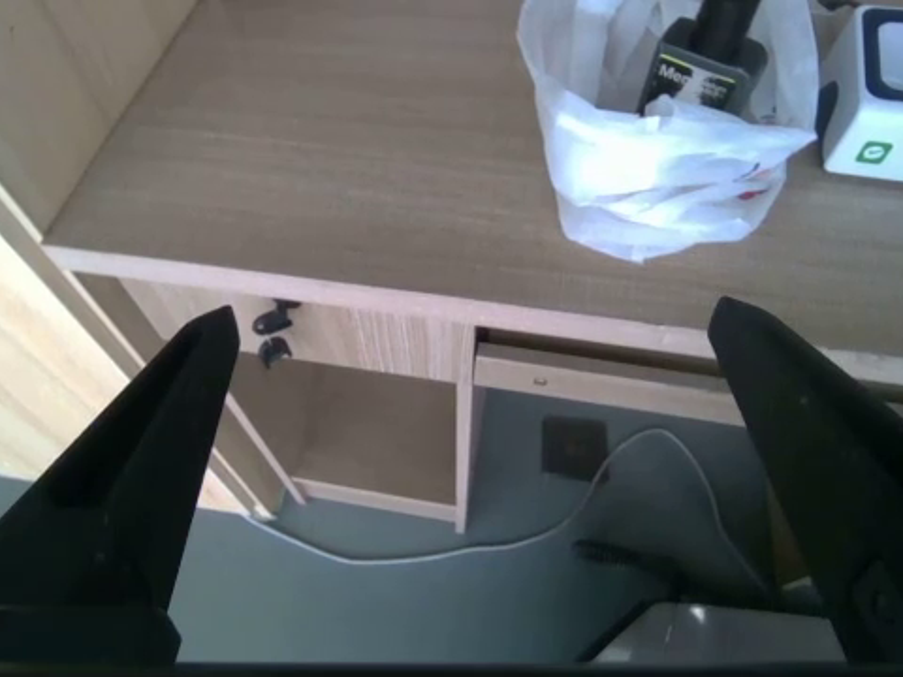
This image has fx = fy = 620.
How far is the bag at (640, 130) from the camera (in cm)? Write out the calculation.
Actual size ≈ 15.8 cm
Edge pixels: (542, 130), (811, 130)
Size in the image = 811 − 542 = 269 px
Distance = focal length × actual size / size in the image = 620 × 15.8 / 269 = 36.4 cm
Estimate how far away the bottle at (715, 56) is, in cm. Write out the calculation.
Actual size ≈ 6.0 cm
Edge pixels: (654, 55), (765, 57)
Size in the image = √((765 − 654)² + (57 − 55)²) = 111 px
Distance = focal length × actual size / size in the image = 620 × 6.0 / 111 = 33.5 cm
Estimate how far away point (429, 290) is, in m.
0.388
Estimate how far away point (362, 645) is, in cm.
86.7
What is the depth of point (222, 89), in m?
0.498
